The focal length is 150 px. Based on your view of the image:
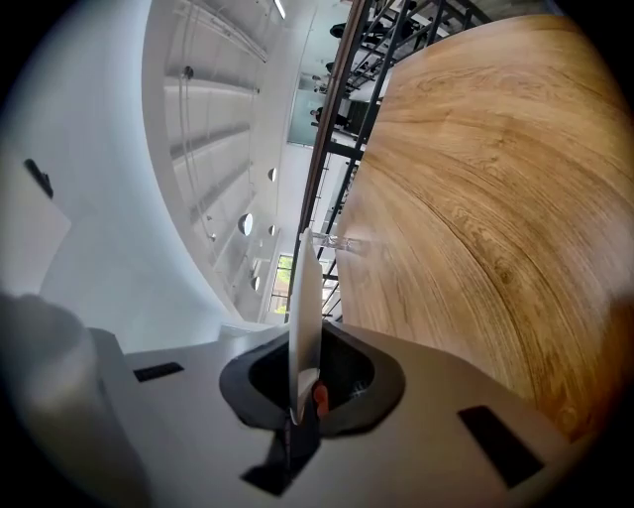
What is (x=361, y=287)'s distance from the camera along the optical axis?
46.7 centimetres

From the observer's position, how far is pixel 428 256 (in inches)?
9.21

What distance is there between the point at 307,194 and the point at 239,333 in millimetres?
2944

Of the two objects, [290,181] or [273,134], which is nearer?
[273,134]

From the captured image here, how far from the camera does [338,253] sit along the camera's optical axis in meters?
0.755

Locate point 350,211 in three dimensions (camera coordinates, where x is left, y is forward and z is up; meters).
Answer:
(-0.151, 0.679, 0.176)

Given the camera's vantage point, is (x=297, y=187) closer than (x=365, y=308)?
No

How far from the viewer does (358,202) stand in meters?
0.605

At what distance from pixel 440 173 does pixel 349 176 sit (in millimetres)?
626

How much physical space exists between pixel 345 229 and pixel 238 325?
291.3 cm

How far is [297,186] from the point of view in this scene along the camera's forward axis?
5104 mm

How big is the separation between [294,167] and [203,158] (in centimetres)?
298.8

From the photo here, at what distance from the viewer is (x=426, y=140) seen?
243mm

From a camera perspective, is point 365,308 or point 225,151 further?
point 225,151

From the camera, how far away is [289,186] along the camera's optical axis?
510.6cm

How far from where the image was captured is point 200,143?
2.064 meters

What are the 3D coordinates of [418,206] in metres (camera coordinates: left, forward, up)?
(-0.210, 0.271, 0.089)

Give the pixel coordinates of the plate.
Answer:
(305,318)
